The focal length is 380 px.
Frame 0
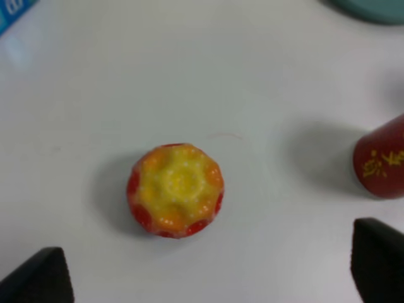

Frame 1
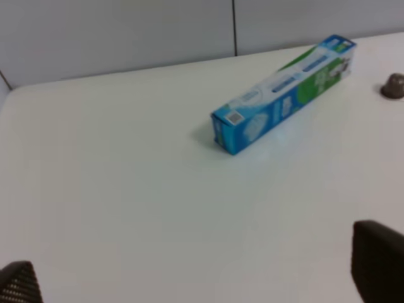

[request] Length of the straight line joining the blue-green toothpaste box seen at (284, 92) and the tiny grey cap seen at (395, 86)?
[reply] around 16.9 cm
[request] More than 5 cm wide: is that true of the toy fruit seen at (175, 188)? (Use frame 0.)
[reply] yes
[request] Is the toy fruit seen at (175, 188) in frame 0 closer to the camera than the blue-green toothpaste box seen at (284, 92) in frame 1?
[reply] yes
